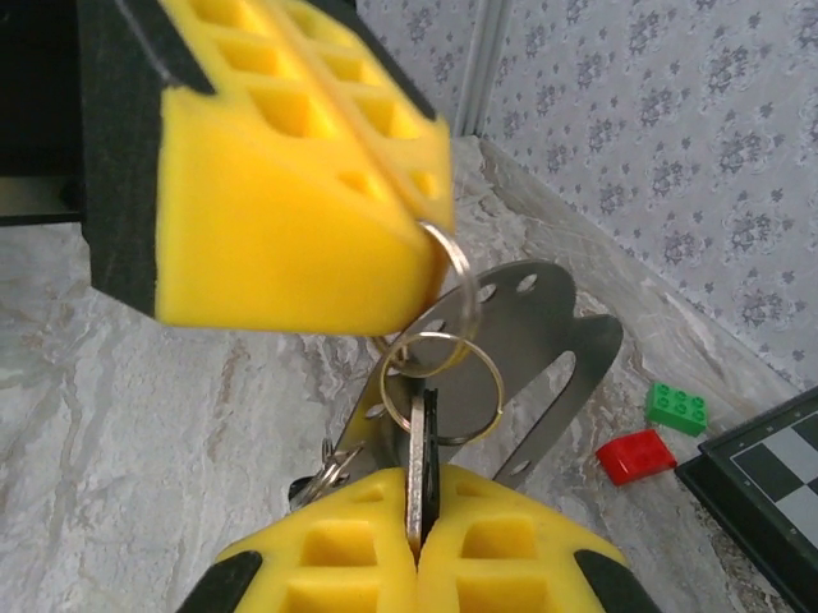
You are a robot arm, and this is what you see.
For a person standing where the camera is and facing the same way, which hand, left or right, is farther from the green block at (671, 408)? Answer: Left.
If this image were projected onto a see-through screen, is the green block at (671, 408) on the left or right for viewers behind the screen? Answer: Left.
